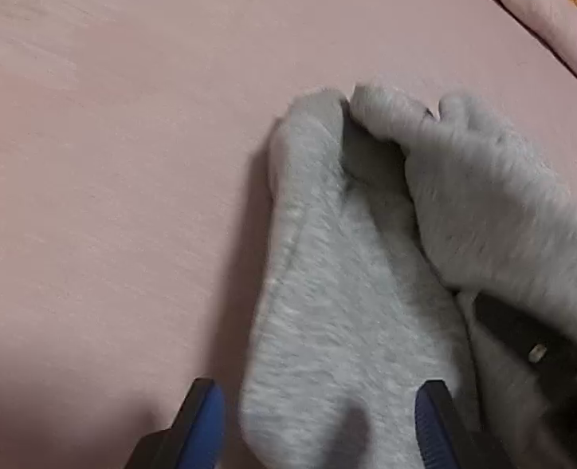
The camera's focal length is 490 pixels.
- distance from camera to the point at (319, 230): 6.8 inches.
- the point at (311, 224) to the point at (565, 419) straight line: 4.2 inches.
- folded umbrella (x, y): No folded umbrella in this image.
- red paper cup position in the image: Not in view.
